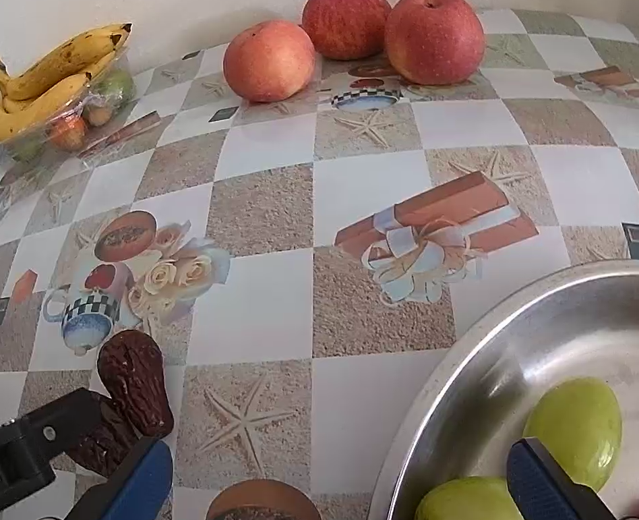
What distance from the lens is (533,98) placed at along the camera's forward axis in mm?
251

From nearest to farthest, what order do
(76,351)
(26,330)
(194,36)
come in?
(76,351) < (26,330) < (194,36)

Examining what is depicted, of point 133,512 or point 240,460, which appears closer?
point 133,512

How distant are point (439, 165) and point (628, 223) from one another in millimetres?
113

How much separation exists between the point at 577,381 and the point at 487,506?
5.7 cm

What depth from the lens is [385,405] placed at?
0.160m

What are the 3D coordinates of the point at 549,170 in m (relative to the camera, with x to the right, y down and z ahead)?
(0.128, -0.055, 0.205)

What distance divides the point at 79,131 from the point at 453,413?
1.307 feet

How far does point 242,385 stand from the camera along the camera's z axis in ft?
0.586

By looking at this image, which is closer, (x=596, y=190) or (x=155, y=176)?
(x=596, y=190)

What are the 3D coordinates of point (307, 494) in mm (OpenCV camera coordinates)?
(-6, 92, 145)

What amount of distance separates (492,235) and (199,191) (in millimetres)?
175

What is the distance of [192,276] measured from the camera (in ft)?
0.720

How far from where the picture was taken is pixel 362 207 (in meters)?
0.217

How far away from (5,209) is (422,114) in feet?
1.307

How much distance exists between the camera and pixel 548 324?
143 mm

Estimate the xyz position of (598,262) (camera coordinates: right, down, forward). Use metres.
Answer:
(0.113, -0.003, 0.142)

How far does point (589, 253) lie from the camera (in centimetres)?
17.6

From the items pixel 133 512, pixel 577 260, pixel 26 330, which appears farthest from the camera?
pixel 26 330

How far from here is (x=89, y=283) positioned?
23.8cm

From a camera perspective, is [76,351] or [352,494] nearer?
[352,494]

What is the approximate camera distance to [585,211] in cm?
18.8

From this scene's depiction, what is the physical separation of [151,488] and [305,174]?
18.9 centimetres
